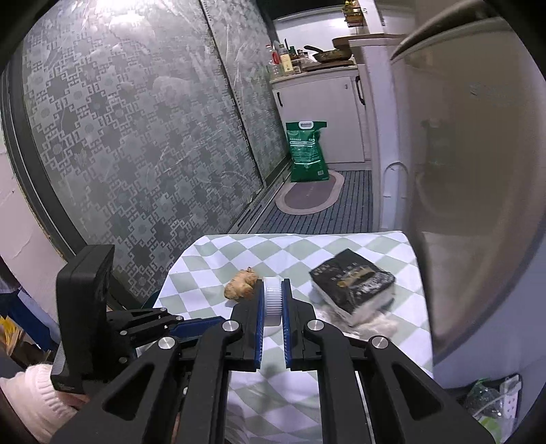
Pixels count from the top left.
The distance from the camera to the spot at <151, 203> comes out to 57.6 centimetres.
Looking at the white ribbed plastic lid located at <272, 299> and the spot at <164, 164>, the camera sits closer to the white ribbed plastic lid located at <272, 299>.
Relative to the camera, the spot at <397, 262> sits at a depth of 19.1 centimetres.
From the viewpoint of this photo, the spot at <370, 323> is 14.4 centimetres away.
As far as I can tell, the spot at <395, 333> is 13.7 centimetres from the camera.
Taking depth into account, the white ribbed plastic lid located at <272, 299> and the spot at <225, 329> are 3.9 centimetres apart.
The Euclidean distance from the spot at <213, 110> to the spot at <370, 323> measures 93.3 centimetres.
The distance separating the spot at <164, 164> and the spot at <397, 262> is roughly 69.0 centimetres.
